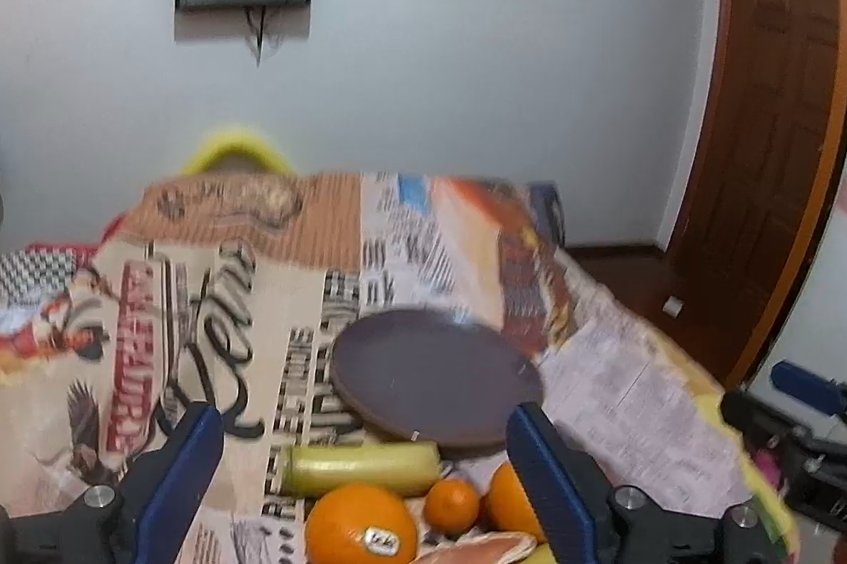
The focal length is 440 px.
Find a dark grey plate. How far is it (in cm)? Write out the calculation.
Location: (422, 373)
Endpoints: (332, 354), (538, 402)
Size in the image = sqrt((538 - 332)^2 + (402 - 354)^2) = 212 px
Real size ≈ 18.7 cm
Distance = focal length * real size / size in the image = 440 * 18.7 / 212 = 38.8 cm
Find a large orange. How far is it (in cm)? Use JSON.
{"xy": [359, 528], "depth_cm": 21.2}
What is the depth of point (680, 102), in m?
1.60
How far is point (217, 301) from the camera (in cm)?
42.3
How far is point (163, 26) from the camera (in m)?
1.04
